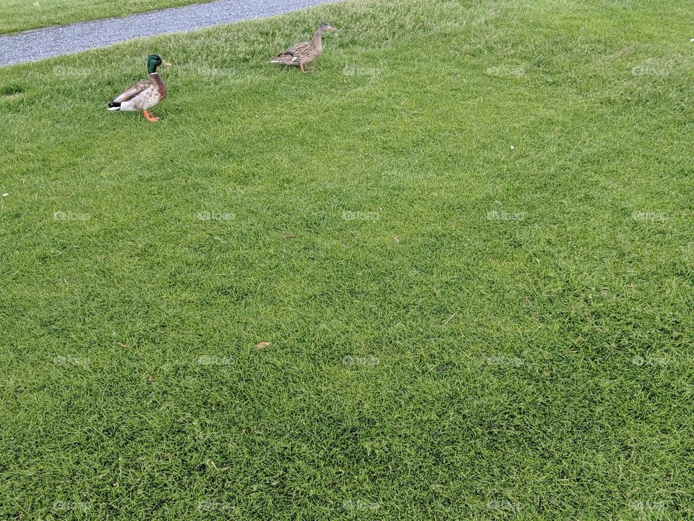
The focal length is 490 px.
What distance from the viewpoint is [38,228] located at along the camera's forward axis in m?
5.06

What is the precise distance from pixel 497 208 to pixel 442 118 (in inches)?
84.4

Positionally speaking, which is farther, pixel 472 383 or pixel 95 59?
pixel 95 59

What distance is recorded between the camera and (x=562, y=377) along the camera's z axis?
3564mm

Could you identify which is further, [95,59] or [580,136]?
[95,59]

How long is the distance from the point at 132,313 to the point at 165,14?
9.72 m

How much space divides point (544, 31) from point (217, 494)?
29.5ft

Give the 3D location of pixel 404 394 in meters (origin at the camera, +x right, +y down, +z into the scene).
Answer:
(0.41, 0.95, 3.51)

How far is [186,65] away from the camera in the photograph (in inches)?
324

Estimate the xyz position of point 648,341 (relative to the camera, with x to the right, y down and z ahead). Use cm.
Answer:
(229, 62, 375)

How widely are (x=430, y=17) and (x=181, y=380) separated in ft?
28.5

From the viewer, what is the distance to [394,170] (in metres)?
5.75

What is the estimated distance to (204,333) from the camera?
3.96 m

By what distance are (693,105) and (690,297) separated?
3.86m

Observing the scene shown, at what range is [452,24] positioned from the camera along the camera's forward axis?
30.3 ft

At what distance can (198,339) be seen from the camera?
3912 millimetres

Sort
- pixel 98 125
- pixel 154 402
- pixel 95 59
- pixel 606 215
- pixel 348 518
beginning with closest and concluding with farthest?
pixel 348 518 < pixel 154 402 < pixel 606 215 < pixel 98 125 < pixel 95 59

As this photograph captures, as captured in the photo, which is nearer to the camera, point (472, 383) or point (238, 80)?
point (472, 383)

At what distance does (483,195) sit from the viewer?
5.27m

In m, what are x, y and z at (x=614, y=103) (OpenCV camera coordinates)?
(3.66, -2.15, 6.75)

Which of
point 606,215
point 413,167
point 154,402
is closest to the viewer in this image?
point 154,402

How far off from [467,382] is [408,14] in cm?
840

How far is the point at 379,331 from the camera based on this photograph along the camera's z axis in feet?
12.9
